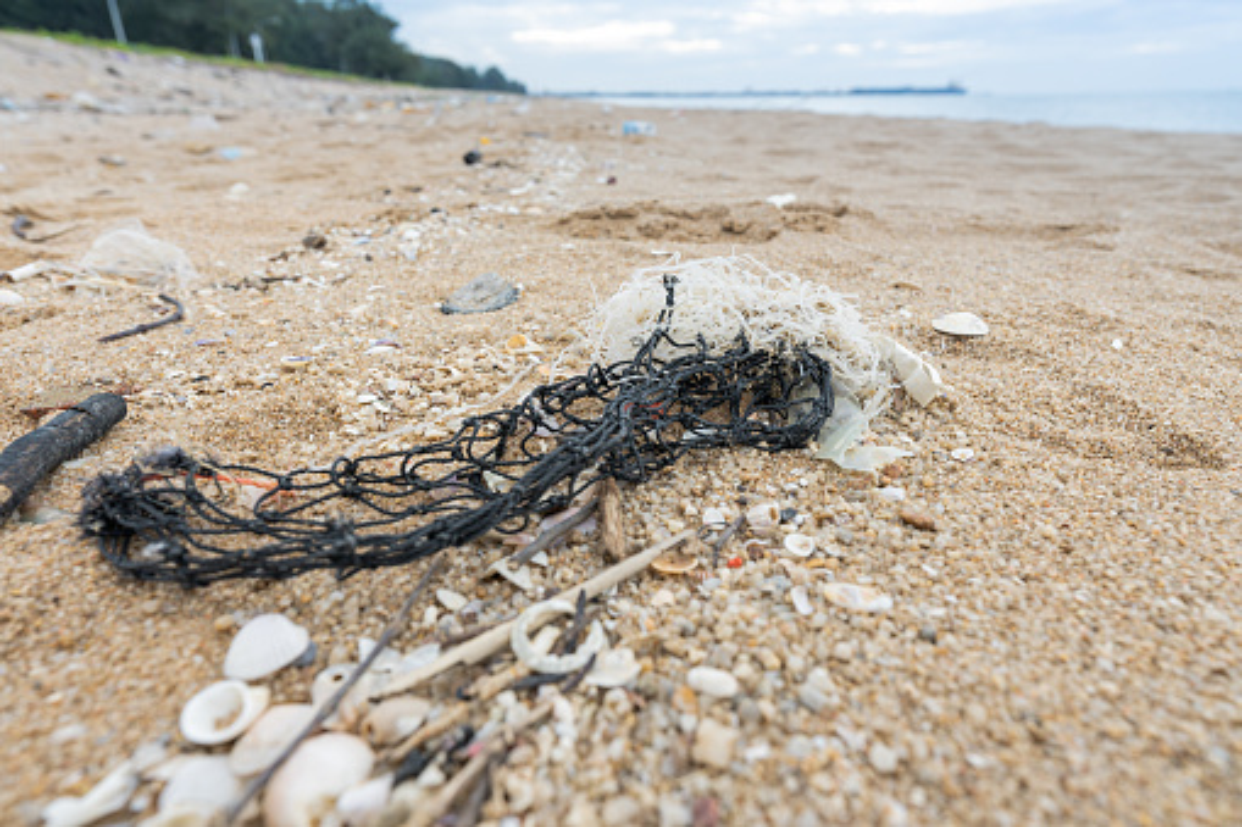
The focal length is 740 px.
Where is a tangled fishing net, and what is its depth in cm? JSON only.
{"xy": [520, 450], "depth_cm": 27.5}
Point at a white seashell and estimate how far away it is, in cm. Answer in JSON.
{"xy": [552, 659], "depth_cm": 18.9}
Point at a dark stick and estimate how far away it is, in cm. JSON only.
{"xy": [552, 535], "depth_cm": 22.9}
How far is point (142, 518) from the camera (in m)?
0.220
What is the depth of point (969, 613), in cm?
20.2
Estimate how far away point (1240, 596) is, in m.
0.201
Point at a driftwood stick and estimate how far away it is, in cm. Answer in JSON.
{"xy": [506, 628], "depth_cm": 19.6}
